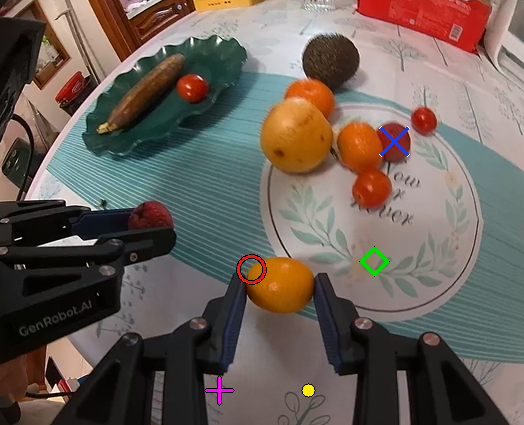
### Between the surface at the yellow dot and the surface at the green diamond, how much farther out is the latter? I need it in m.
Roughly 0.028 m.

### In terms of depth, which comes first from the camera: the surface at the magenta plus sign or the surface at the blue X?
The surface at the magenta plus sign.

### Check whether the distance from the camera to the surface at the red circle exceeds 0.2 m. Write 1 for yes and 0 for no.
0

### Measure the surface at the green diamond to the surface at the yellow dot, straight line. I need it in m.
Roughly 0.101 m.

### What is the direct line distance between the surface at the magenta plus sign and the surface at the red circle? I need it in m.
Roughly 0.099 m.

